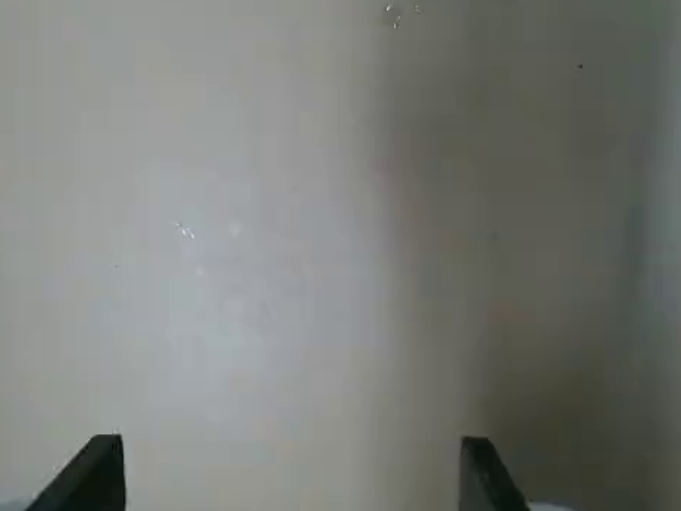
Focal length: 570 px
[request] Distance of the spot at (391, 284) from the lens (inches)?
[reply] about 21.9 inches
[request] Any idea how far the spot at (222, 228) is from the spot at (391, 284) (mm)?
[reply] about 171 millimetres
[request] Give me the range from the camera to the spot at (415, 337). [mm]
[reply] about 567 millimetres
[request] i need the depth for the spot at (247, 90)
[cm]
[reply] about 51.4 centimetres
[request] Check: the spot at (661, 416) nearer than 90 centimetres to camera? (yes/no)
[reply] yes
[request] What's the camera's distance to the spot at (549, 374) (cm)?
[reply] about 58.0 centimetres
